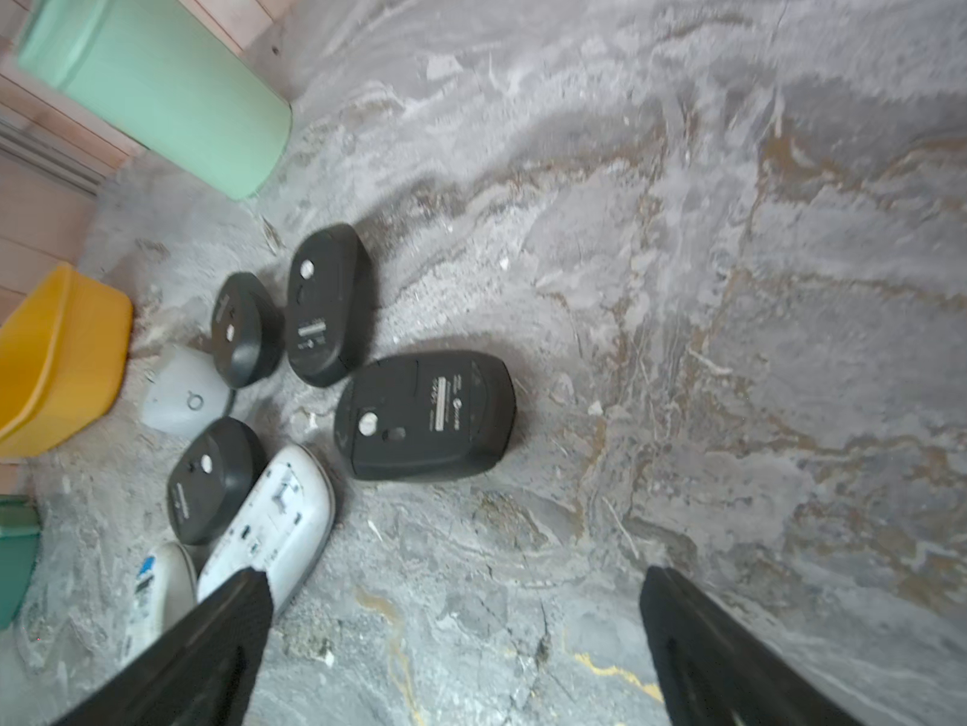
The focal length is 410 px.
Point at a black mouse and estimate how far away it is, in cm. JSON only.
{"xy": [426, 415], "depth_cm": 18.6}
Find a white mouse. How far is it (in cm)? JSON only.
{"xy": [272, 521], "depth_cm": 22.7}
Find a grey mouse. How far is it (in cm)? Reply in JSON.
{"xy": [184, 397], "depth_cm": 30.2}
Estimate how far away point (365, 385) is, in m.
0.208
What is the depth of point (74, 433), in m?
0.457
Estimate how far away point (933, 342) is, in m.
0.128
